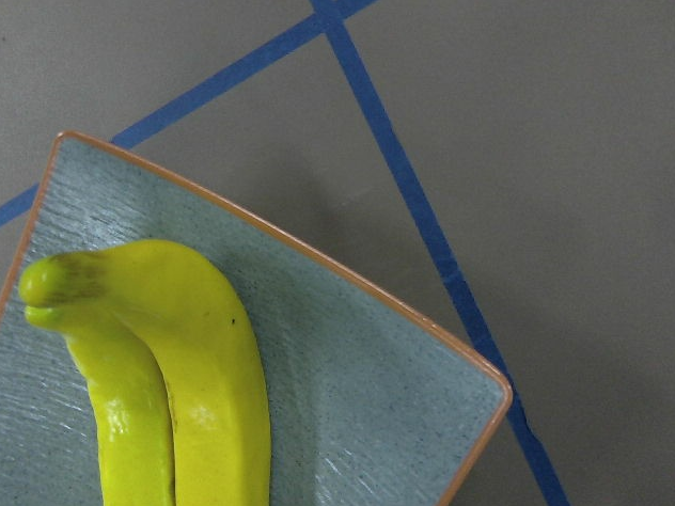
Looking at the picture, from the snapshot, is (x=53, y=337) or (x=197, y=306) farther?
(x=53, y=337)

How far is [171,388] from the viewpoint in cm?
20.6

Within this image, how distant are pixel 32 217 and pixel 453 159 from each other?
190 millimetres

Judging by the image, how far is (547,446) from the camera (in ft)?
0.80

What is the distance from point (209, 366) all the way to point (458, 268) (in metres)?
0.12

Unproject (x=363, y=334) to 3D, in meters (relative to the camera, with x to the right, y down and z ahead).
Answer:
(0.011, 0.033, 0.200)

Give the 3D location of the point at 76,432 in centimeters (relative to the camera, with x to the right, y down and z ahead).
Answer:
(-13.0, 8.9, 24.5)

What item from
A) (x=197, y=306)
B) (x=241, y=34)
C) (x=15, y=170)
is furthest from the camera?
(x=15, y=170)

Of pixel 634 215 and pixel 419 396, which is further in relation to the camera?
pixel 634 215

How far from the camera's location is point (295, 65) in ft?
0.80

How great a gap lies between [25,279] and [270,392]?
11.7cm

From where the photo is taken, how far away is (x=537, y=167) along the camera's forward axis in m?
0.23

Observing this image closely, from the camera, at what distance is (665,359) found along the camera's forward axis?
0.23 meters

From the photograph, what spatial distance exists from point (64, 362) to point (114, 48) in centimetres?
16.4

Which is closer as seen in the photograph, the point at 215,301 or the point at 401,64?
the point at 215,301

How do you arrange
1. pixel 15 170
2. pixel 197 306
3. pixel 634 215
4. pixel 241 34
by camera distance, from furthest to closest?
pixel 15 170
pixel 241 34
pixel 634 215
pixel 197 306

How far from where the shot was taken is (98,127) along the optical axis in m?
0.27

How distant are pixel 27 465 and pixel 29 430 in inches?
0.71

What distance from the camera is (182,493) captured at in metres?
0.21

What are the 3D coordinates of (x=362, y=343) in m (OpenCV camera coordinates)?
(0.010, 0.037, 0.202)

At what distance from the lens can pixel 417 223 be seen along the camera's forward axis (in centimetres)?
24.3

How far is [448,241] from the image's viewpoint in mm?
241

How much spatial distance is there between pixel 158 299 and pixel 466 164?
149 mm
